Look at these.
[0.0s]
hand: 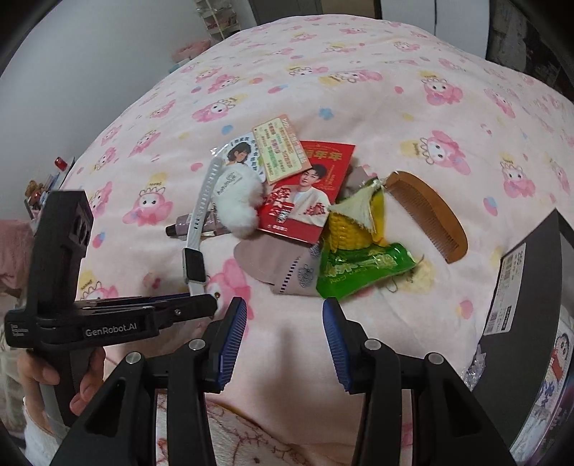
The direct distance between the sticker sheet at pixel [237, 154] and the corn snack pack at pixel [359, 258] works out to 8.1 inches.
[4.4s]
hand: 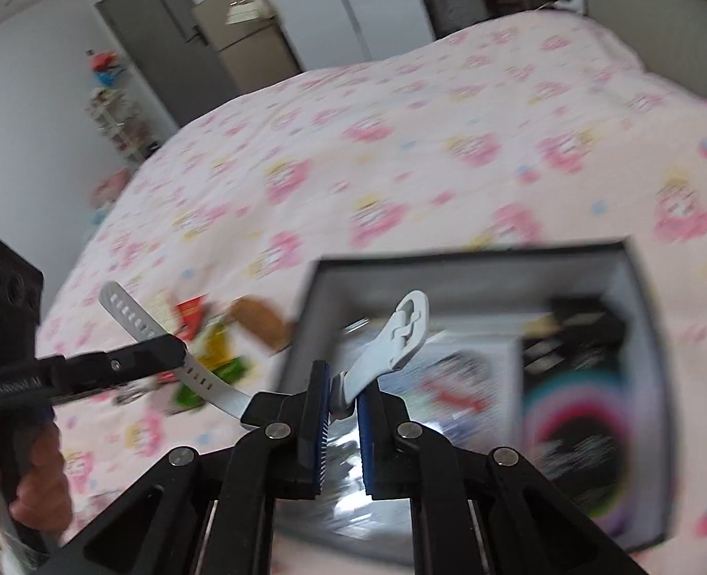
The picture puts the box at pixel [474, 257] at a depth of 9.6 inches.
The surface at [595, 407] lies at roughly 7.2 inches from the camera.
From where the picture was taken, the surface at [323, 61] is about 56.7 inches away.
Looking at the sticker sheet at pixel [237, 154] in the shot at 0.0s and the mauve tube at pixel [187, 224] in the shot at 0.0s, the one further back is the sticker sheet.
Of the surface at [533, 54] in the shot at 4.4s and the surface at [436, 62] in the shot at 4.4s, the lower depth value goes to the surface at [533, 54] in the shot at 4.4s.
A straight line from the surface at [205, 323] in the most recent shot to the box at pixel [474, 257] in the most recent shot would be 14.4 inches long.
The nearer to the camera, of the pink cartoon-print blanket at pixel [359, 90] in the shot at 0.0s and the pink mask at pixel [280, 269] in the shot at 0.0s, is the pink mask.
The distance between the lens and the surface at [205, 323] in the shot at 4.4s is 16.5 inches.
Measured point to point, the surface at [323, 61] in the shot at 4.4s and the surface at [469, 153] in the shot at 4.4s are 59.9 inches apart.
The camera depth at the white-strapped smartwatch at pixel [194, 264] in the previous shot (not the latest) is 8.2 inches.
